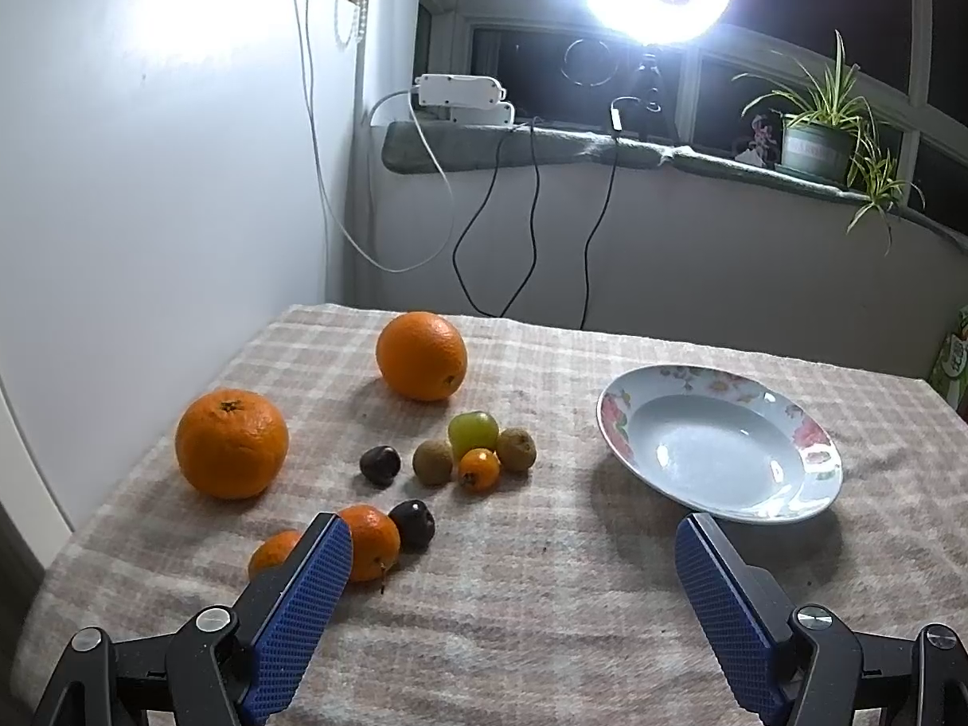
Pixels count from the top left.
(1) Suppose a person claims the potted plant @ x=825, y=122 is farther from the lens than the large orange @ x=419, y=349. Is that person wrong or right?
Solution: right
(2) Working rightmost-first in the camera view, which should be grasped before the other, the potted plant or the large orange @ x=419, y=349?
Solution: the potted plant
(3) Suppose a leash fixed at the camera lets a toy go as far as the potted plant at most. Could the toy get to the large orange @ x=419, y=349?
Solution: yes
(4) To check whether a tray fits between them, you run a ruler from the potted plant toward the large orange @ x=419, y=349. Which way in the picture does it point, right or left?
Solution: left
